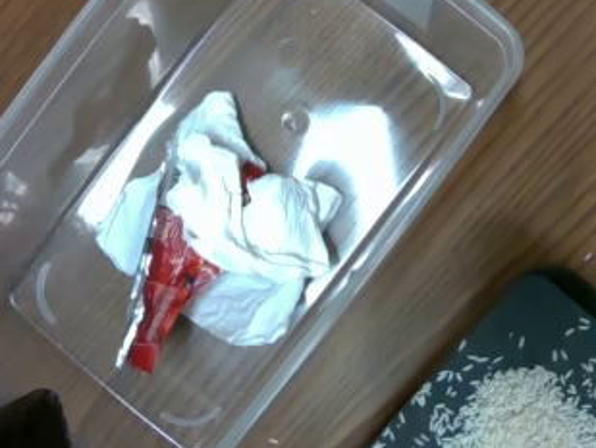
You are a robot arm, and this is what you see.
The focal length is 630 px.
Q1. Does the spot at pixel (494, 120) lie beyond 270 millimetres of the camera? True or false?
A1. true

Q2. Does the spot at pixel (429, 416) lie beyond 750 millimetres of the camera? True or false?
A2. false

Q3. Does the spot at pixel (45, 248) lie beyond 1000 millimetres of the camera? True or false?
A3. false

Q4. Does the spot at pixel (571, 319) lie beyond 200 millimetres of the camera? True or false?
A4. true

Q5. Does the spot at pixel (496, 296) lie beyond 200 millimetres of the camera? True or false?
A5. true

